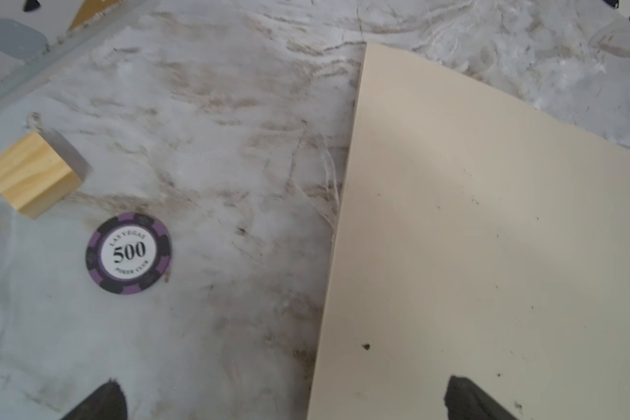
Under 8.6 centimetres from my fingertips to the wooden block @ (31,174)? no
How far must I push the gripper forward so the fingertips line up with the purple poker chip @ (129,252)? Approx. 8.2 centimetres.
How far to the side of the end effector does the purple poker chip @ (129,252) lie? About 7.9 centimetres left.
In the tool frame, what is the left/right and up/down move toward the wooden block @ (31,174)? Go 12.4 centimetres left and 3.2 centimetres up.
